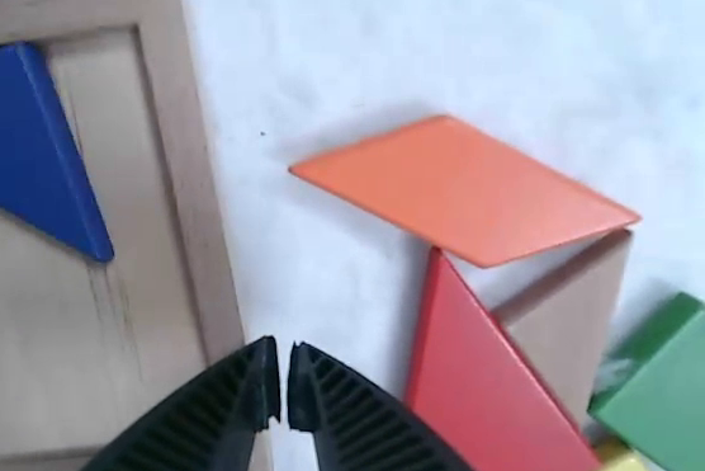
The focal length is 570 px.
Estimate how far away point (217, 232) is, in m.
0.129
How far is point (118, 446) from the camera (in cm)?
9.4
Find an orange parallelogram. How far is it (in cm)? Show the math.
Position in the image: (464, 184)
Opposite edges: (437, 247), (492, 137)
Span in the image = √((492 - 437)² + (247 - 137)²) = 123 px
Actual span ≈ 2.6 cm
Depth = focal length × actual span / span in the image = 570 × 2.6 / 123 = 12.0 cm
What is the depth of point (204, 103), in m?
0.129
